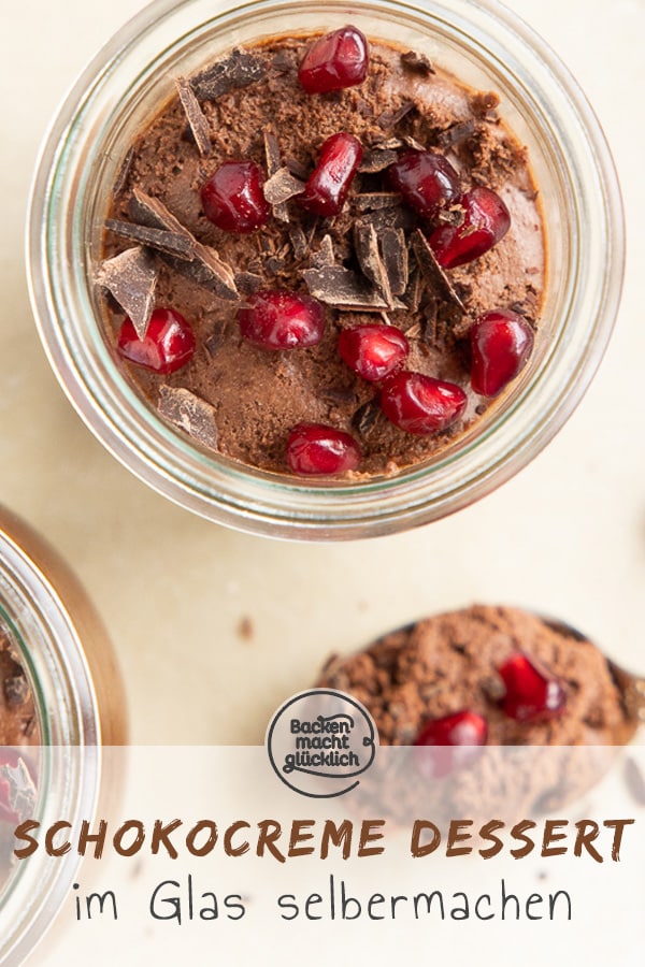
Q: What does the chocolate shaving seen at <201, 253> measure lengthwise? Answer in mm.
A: 17 millimeters
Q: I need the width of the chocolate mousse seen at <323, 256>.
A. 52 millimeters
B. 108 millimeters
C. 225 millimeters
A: A. 52 millimeters
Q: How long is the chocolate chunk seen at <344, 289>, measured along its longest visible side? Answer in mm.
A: 12 millimeters
